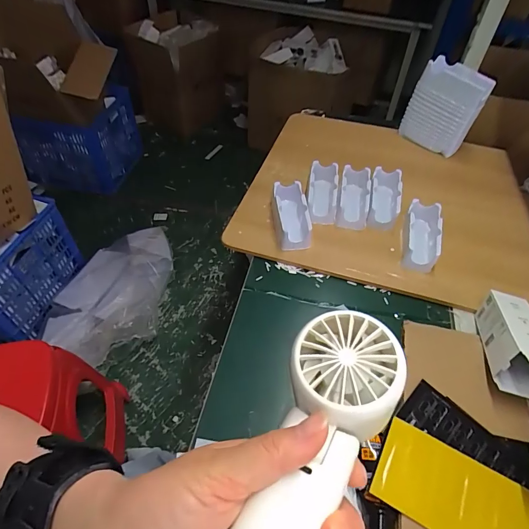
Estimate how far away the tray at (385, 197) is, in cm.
81.8
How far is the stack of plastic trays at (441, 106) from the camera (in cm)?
95.0
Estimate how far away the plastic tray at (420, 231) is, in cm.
75.2
